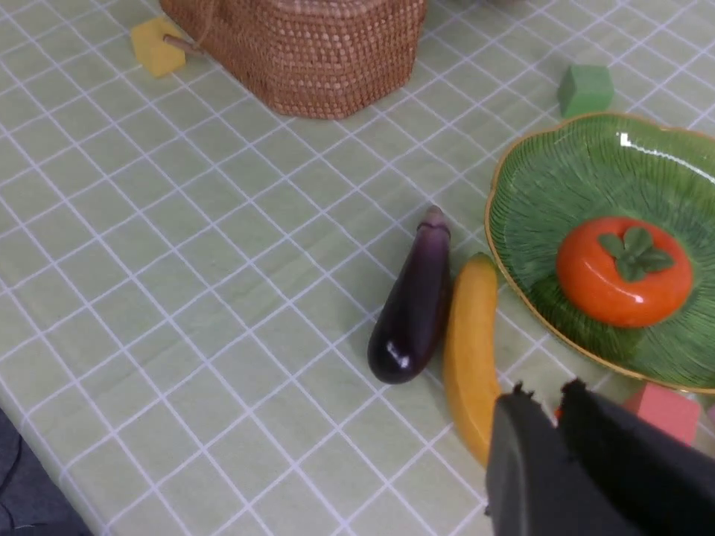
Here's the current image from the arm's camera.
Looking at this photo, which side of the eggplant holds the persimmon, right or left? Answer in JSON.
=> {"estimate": "right"}
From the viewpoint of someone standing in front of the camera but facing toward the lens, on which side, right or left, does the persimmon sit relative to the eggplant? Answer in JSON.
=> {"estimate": "left"}
